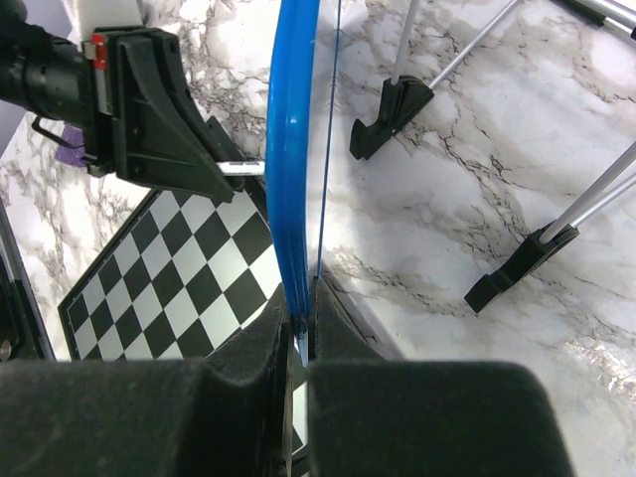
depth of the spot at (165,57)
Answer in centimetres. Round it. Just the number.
27
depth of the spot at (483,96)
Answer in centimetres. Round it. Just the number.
28
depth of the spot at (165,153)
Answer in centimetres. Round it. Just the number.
29
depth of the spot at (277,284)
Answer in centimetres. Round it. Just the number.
32
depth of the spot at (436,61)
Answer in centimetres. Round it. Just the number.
30
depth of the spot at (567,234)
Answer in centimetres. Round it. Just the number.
23
